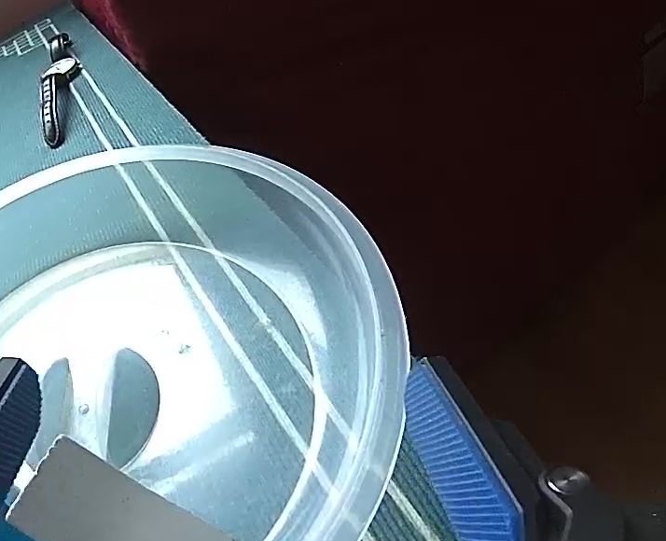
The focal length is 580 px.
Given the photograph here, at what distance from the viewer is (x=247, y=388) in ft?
0.630

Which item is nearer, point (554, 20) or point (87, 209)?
point (87, 209)

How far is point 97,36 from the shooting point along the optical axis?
1.404 feet

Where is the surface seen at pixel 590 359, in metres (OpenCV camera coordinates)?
(0.406, 0.144, 0.827)

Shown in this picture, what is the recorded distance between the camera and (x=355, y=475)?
5.22 inches

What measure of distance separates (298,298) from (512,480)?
13.9 centimetres

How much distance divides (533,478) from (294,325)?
13.3 cm

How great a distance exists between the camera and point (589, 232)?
38.13 inches

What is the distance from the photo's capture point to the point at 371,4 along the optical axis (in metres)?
0.479

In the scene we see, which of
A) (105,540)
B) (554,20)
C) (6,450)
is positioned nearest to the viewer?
(6,450)

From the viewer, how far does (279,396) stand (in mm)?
188

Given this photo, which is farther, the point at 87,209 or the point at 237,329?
the point at 87,209

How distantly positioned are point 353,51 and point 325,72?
36 millimetres

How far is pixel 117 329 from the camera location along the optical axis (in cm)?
21.6

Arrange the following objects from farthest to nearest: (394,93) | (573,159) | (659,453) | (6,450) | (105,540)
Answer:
(573,159)
(659,453)
(394,93)
(105,540)
(6,450)

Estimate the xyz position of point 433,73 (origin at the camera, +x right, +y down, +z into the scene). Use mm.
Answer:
(109, -200, 564)

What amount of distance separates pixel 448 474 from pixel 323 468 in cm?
7.8

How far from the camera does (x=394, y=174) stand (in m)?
0.605

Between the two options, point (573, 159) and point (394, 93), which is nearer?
point (394, 93)

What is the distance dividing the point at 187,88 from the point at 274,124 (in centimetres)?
9.0

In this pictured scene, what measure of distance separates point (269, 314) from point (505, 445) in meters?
0.133

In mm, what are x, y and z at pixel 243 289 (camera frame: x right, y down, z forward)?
(-34, 8, 221)

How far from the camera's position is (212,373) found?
0.650 feet
